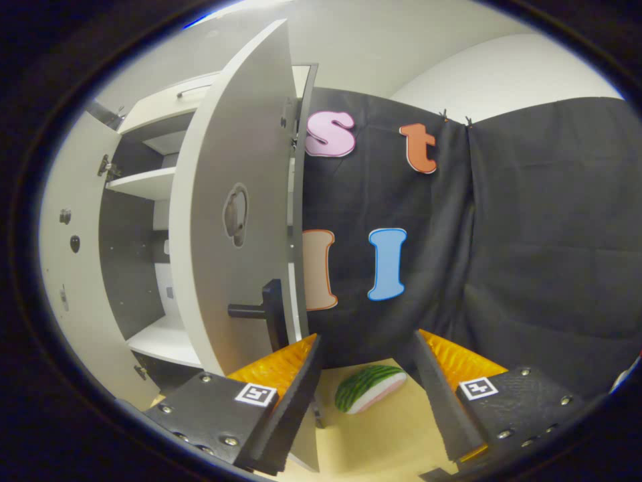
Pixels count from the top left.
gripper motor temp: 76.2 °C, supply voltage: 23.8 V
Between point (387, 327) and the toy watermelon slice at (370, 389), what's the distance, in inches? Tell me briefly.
The distance from point (387, 327) to the toy watermelon slice at (370, 389) is 13.7 inches.
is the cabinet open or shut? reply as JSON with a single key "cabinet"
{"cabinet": "open"}
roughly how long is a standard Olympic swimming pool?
50 metres
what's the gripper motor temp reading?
76.2 °C
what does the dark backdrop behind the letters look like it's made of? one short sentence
It looks like black fabric hung up as a curtain.
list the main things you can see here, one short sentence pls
There's a white cabinet, a black backdrop with colourful letter shapes, a watermelon piece and two gripper fingers with orange pads.
